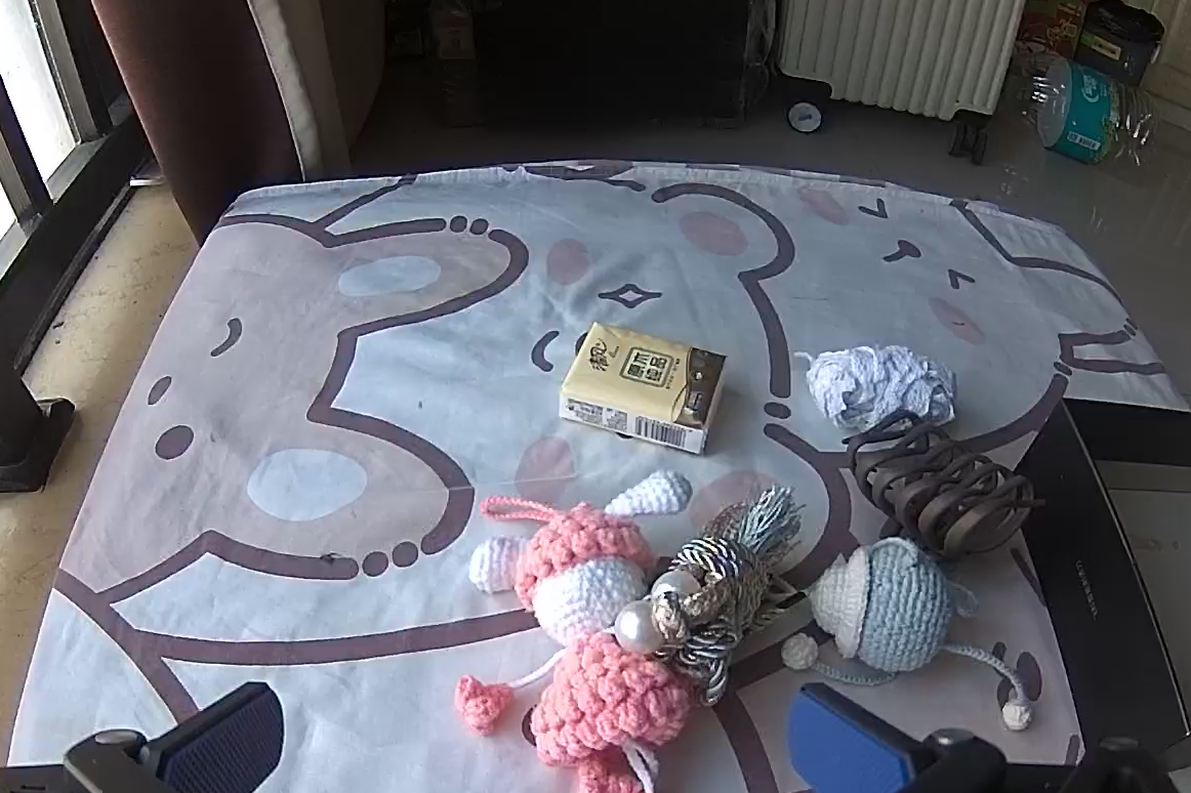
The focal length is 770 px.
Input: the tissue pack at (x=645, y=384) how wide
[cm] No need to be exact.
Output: 7
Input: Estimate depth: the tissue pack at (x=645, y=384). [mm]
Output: 366
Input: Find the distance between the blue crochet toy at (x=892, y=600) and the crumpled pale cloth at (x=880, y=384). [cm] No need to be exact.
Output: 13
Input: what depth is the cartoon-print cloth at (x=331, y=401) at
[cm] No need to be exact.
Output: 41
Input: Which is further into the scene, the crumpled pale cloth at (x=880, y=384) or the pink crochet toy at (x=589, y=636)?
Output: crumpled pale cloth
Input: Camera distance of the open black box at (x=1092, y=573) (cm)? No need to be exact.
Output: 28
